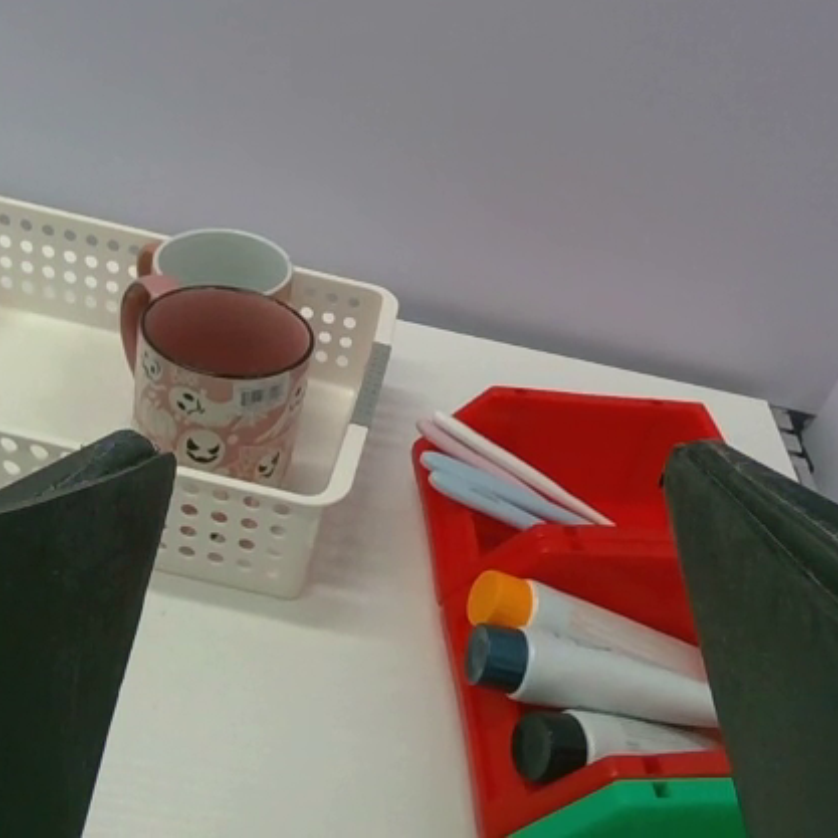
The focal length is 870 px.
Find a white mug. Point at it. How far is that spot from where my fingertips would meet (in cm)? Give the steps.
Where the fingertips would meet: pixel (414, 458), depth ≈ 14.9 cm
White mug: pixel (224, 256), depth ≈ 53.1 cm
Ahead = object depth − fingertip depth = 53.1 − 14.9 = 38.2 cm
Right of the fingertips ≈ -12.3 cm
Down from the fingertips ≈ -7.7 cm
Straight-line distance = √(ahead² + right² + down²) = √(38.2² + (-12.3)² + (-7.7)²) = 40.9 cm
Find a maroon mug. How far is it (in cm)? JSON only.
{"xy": [220, 378], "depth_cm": 40.2}
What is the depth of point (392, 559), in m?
0.493
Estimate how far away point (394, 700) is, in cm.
42.1
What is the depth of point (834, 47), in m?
0.576
